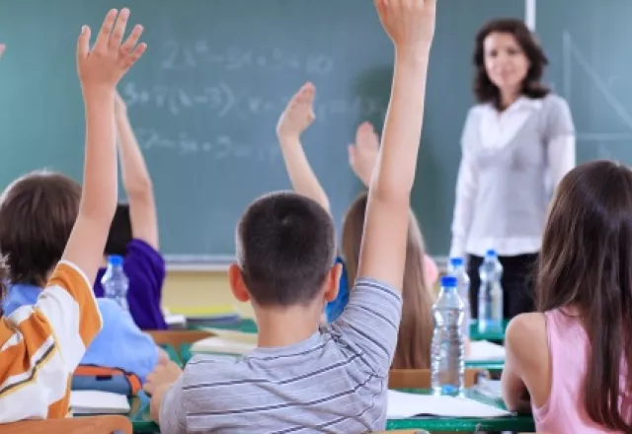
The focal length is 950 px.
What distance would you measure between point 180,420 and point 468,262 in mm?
3215

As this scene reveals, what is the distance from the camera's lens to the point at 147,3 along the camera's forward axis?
4.86 metres

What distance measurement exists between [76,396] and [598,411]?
1.17m

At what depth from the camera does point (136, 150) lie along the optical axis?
317 centimetres

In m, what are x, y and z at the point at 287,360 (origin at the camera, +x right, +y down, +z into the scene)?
(-0.05, 0.24, 1.58)

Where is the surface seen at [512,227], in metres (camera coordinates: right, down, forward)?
(0.95, 0.05, 4.60)

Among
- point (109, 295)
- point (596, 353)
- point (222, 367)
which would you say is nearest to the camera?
point (222, 367)

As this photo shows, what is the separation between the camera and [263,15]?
4.91 m

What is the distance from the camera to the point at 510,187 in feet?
15.1

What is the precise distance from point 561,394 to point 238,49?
3339 millimetres

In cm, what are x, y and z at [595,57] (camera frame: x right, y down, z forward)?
(149, -85, 505)

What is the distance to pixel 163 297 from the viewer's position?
4.91 meters

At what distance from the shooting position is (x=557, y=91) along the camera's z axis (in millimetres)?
5023

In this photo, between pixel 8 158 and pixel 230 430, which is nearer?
pixel 230 430

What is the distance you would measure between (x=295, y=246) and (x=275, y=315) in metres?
0.13

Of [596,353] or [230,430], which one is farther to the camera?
[596,353]

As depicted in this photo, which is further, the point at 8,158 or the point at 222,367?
the point at 8,158

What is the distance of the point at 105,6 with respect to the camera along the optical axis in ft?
15.9

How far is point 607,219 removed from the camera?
203 cm

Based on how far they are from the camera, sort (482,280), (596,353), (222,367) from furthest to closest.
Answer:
(482,280) → (596,353) → (222,367)

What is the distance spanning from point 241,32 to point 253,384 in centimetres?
357

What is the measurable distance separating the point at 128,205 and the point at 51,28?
1562 millimetres

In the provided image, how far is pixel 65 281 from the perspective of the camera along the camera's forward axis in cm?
162
